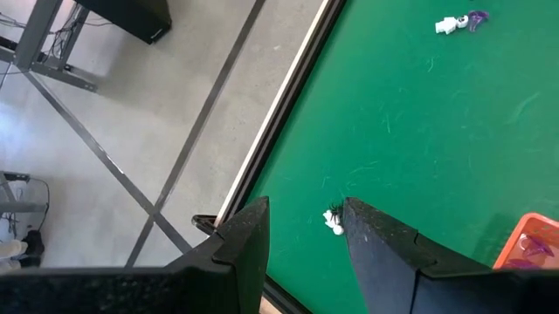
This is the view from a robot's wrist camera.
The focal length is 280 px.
Depth of the white trinket @ (333, 221) from the viewer?
Answer: 38.0 centimeters
Depth of the surface at (545, 199) from the viewer?
Answer: 28.7 centimeters
Depth of the surface at (86, 147) from the viewer?
Answer: 238.4 centimeters
Depth of the surface at (318, 126) from the viewer?
Answer: 42.8 centimeters
Depth of the surface at (452, 188) from the viewer?
Answer: 32.9 centimeters
Depth of the surface at (84, 56) from the viewer?
Answer: 266.1 centimeters
In three-dimensional space, how far apart are the white trinket @ (333, 221) and the surface at (403, 191)?
Answer: 9.8 centimeters
I want to know how far the surface at (203, 57) is from the camera.
Answer: 184.3 centimeters
